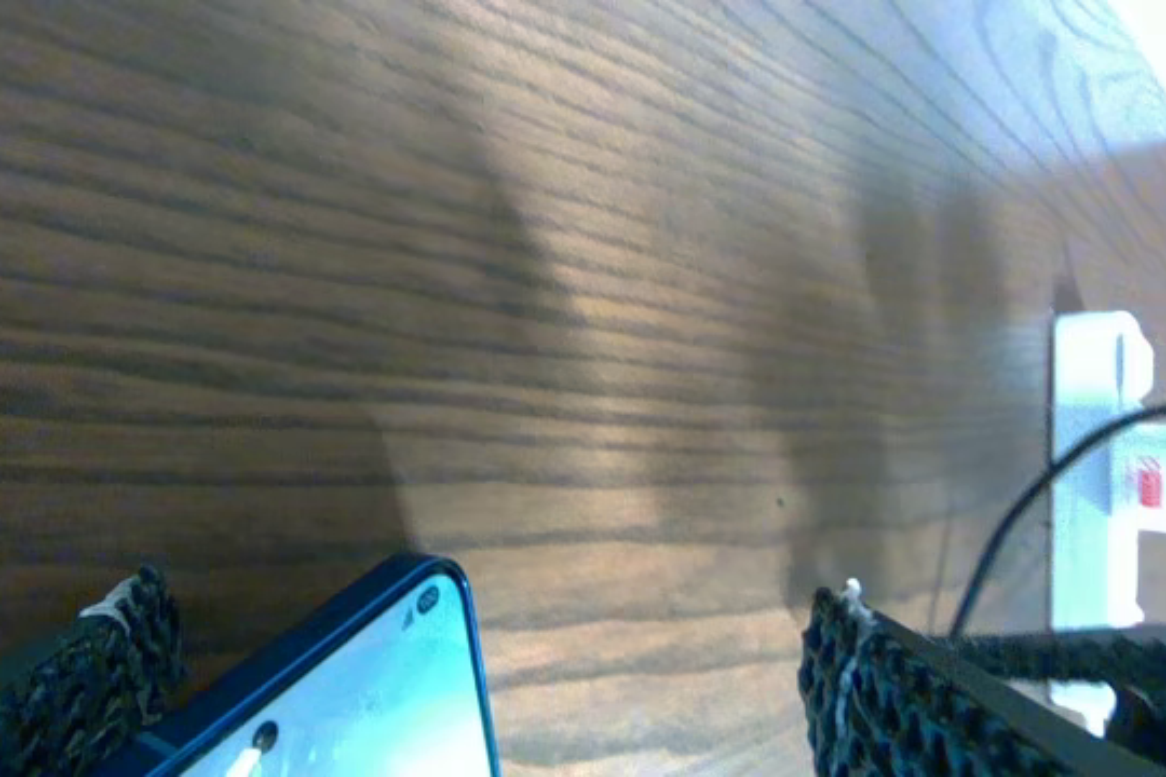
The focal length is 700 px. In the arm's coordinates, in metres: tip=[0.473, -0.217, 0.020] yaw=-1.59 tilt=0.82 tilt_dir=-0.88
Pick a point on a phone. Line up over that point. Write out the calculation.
Phone: pixel (359, 700)
Going straight down, the gripper lands at: (423, 613)
Error right in the picture ≈ -0.012 m
Error up in the picture ≈ -0.009 m
Picture right, in the arm's axes = (cos(yaw), sin(yaw)) = (cos(-1.59), sin(-1.59)) = (-0.019, -1.000)
Picture up, in the arm's axes = (-sin(yaw), cos(yaw)) = (1.000, -0.019)
Move = error right * picture right + error up * picture up = -0.012 * (-0.019, -1.000) + (-0.009) * (1.000, -0.019) = (-0.009, 0.012) m
Target = tip + move = (0.473, -0.217) + (-0.009, 0.012) = (0.464, -0.205) m
Length of the move = sqrt((-0.009)^2 + 0.012^2) = 0.015 m
Lined up before the move (within 0.02 m)? 0.015 < 0.02, so yes
